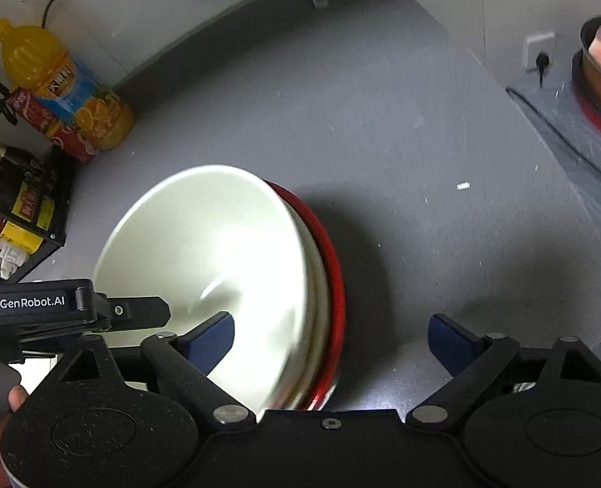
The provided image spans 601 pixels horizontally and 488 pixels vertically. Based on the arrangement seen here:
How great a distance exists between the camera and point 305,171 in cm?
25.9

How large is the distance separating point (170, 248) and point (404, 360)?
152 millimetres

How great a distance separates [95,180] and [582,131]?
0.718m

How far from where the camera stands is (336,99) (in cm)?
27.2

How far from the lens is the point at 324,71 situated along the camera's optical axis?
0.285 metres

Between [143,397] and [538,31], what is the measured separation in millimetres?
676

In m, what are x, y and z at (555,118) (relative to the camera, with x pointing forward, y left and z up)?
(0.384, -0.393, 0.197)

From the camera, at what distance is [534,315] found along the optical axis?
0.492 feet

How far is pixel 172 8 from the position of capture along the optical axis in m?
0.327

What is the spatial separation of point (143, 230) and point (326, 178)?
13.8 centimetres

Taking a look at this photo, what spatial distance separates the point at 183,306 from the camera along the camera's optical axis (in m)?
0.202

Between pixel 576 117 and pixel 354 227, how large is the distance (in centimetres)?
45.4

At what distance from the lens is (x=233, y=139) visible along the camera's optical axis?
291 mm

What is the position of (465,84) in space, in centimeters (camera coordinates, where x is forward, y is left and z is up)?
(21.7, -12.6, 12.5)

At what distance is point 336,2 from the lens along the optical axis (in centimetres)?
31.7

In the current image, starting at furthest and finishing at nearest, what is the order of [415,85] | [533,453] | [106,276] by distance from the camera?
1. [415,85]
2. [106,276]
3. [533,453]

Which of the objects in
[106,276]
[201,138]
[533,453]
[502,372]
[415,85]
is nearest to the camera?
[533,453]

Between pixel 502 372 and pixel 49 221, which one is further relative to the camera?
pixel 49 221

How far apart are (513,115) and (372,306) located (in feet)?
0.552

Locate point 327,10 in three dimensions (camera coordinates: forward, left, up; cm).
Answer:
(31.6, -2.5, 26.7)

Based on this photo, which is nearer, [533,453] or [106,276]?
[533,453]

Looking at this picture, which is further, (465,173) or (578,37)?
(578,37)

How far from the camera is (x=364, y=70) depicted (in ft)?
0.887
